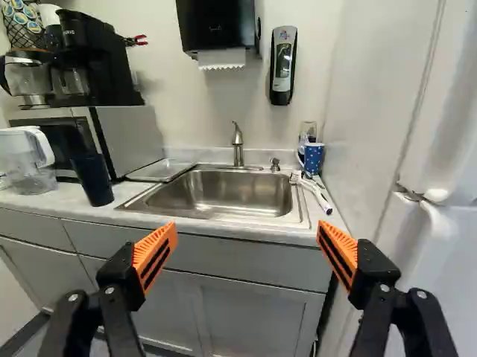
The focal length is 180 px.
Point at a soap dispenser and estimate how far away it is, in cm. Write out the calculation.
Location: (282, 62)
Endpoints: (270, 64), (294, 66)
Size in pixels = √((294 − 270)² + (66 − 64)²) = 24 px
Real size ≈ 10.5 cm
Depth = focal length × real size ÷ size in pixels = 180 × 10.5 ÷ 24 = 78.8 cm
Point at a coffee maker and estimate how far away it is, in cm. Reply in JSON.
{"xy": [93, 55], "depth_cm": 70.1}
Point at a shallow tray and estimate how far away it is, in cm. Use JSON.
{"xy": [162, 170], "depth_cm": 96.8}
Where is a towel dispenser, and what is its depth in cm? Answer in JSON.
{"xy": [217, 26], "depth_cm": 64.1}
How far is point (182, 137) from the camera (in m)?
1.075
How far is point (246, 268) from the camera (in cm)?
53.2
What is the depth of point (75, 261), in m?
0.691
